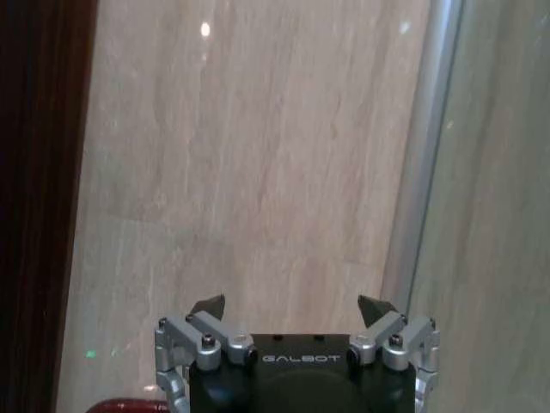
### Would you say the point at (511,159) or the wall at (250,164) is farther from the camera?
The point at (511,159) is further away.

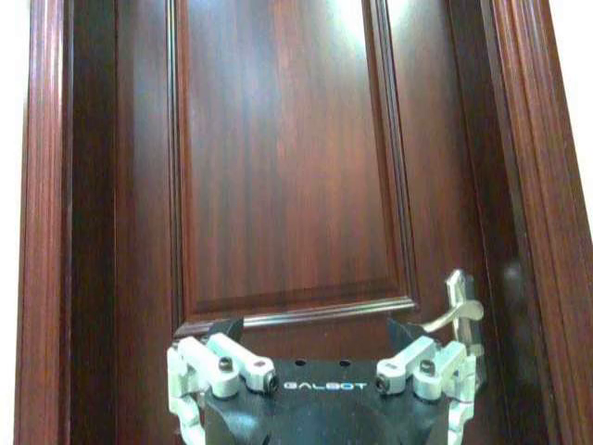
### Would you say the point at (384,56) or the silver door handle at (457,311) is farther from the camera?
The point at (384,56) is further away.

